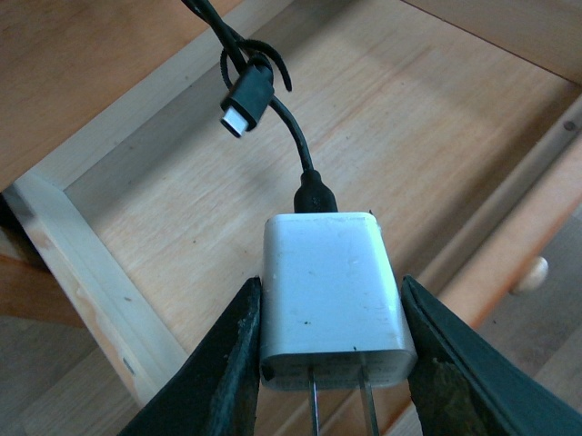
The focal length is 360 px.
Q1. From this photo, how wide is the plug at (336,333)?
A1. 0.033 m

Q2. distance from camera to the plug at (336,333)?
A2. 0.080 m

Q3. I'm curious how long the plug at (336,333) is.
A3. 0.048 m

